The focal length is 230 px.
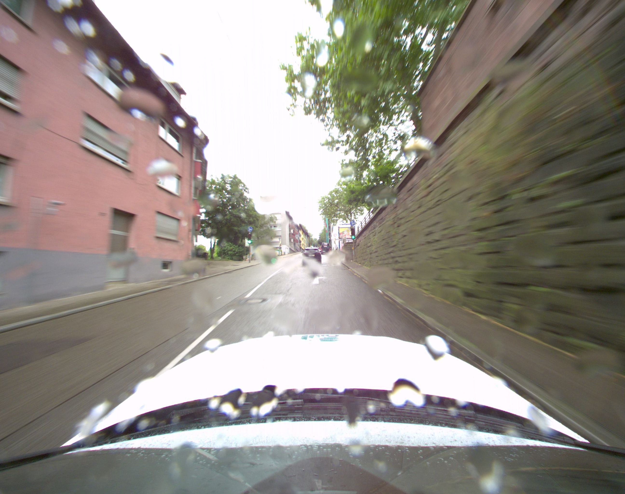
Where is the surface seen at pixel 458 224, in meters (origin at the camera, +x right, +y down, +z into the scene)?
(3.60, -0.52, 5.95)

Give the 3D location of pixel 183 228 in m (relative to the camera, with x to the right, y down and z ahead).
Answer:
(-8.52, -1.06, 14.93)

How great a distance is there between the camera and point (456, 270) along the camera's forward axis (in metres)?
5.72

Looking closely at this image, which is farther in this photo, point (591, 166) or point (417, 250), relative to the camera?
point (417, 250)

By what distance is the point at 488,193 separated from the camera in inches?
193

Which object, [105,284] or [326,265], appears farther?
[326,265]

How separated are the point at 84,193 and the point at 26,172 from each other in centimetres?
170

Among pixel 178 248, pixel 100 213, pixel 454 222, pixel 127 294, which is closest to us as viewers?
pixel 454 222

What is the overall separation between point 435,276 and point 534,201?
321 cm

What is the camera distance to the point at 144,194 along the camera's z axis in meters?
11.7

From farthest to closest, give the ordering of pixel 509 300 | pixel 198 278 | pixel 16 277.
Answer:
pixel 198 278
pixel 16 277
pixel 509 300

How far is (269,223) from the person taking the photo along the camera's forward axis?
2134 inches

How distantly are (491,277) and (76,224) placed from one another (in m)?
12.7

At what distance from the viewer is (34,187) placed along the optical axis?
721 cm

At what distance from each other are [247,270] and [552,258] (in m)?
16.4

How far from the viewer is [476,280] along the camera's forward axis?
491 cm

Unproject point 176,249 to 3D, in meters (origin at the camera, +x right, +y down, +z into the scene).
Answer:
(-8.51, 0.20, 14.18)

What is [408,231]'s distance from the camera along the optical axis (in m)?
9.35

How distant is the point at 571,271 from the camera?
3.11 meters

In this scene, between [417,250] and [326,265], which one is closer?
[417,250]

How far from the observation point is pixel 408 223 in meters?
9.57

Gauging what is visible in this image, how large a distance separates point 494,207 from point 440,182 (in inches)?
106

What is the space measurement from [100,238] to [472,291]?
12.7 meters
